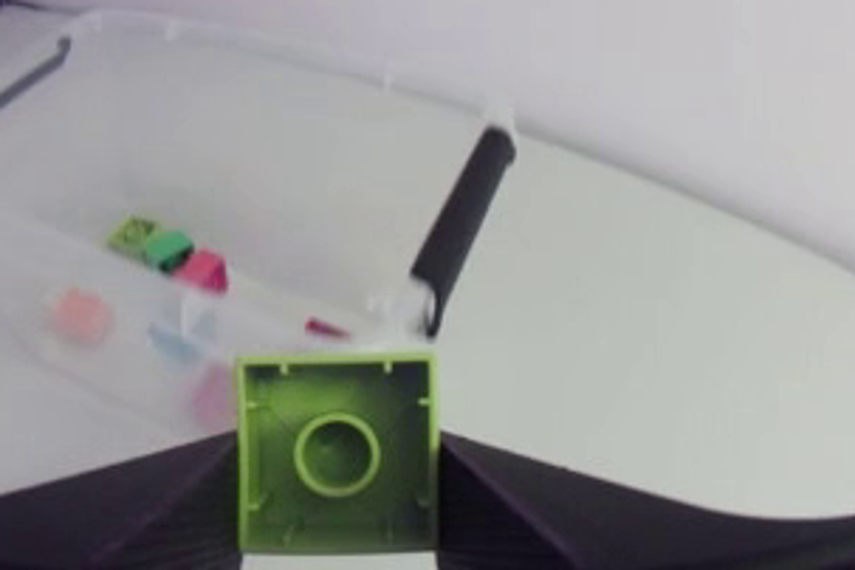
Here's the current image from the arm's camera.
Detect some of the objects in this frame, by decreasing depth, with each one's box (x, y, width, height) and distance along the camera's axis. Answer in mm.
- pink block: [172, 248, 57, 45]; 413 mm
- pink block: [192, 364, 45, 65]; 305 mm
- pink block: [51, 288, 62, 56]; 295 mm

